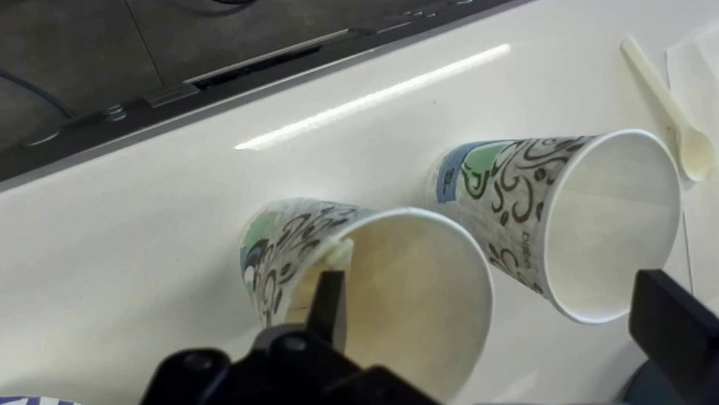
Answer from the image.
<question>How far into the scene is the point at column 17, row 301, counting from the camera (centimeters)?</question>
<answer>approximately 23.8 cm</answer>
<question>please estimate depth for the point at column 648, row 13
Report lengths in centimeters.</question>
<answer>approximately 36.8 cm</answer>
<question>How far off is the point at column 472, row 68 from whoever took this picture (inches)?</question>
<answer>approximately 12.4 in</answer>
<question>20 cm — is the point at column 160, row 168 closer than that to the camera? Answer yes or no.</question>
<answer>no</answer>
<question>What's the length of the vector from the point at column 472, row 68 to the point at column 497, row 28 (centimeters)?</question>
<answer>approximately 2.9 cm</answer>
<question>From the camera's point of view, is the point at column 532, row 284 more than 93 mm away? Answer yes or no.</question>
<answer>yes</answer>
